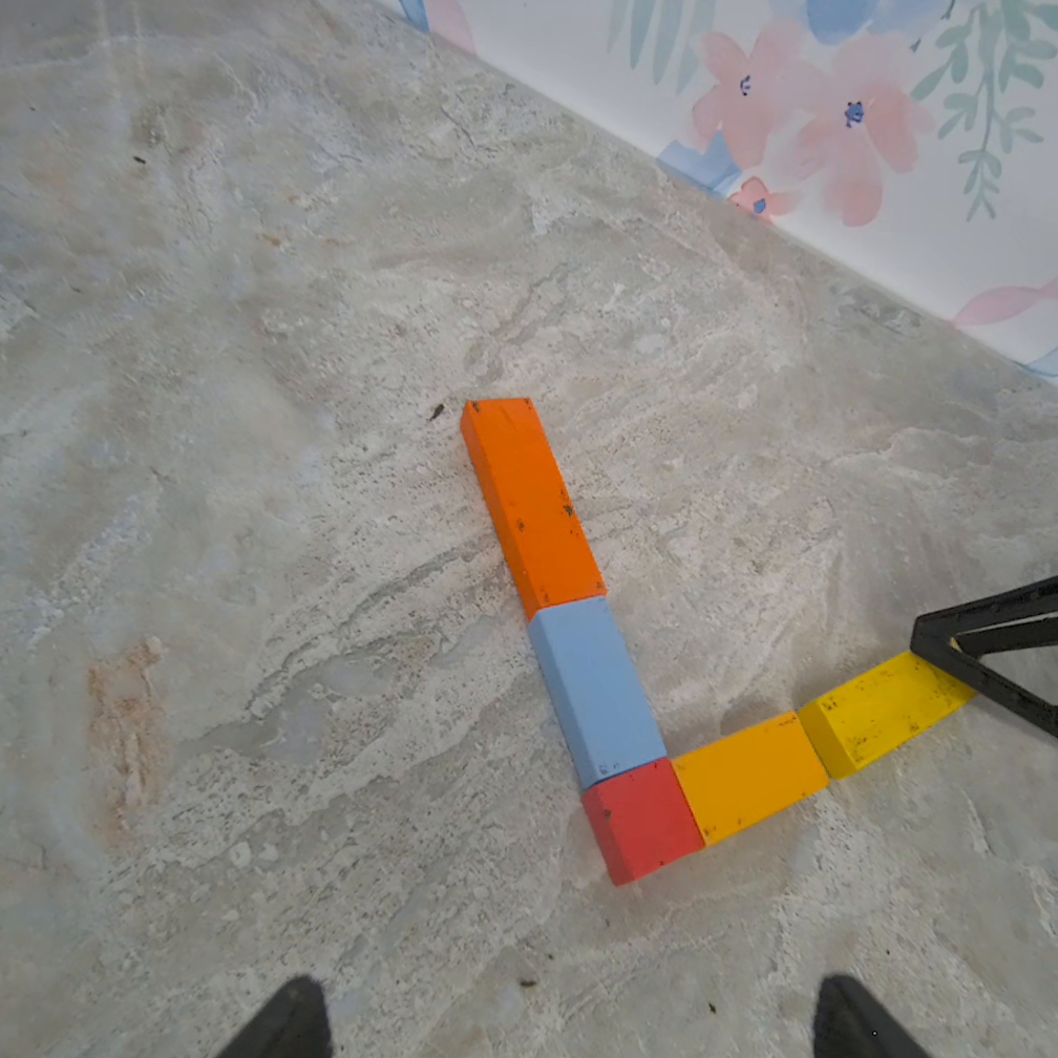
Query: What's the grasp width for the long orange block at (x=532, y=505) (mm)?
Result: About 32 mm.
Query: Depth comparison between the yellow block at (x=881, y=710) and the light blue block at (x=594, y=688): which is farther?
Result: The yellow block.
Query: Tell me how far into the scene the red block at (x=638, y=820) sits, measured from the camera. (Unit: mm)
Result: About 230 mm.
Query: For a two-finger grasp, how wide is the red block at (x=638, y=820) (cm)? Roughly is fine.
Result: About 3 cm.
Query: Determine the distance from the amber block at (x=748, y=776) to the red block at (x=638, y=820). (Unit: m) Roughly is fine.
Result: About 0.05 m.
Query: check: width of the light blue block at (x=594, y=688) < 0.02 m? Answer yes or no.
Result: No.
